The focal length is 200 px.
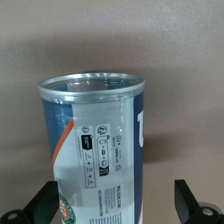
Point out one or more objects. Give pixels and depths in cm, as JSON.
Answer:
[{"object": "can", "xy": [95, 157], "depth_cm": 12.8}]

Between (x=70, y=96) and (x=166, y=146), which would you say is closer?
(x=70, y=96)

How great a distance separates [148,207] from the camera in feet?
0.749

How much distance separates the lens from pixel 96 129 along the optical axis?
122 mm

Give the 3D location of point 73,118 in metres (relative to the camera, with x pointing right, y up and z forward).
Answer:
(-0.023, -0.004, 0.121)

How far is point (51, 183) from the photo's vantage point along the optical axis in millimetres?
147

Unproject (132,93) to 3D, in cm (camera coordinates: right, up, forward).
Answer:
(1.3, 1.2, 12.5)

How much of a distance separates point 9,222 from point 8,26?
0.148 m

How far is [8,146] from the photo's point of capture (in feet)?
0.689

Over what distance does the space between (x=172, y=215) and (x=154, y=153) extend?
0.292ft

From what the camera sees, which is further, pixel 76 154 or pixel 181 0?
pixel 181 0

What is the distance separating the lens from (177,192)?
0.135 m

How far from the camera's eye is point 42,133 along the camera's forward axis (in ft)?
0.666

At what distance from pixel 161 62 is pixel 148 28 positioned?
0.101 ft

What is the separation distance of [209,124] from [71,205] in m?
0.145

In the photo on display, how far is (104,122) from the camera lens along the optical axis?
0.398 feet

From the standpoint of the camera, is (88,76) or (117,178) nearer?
(117,178)

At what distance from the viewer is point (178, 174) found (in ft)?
0.692
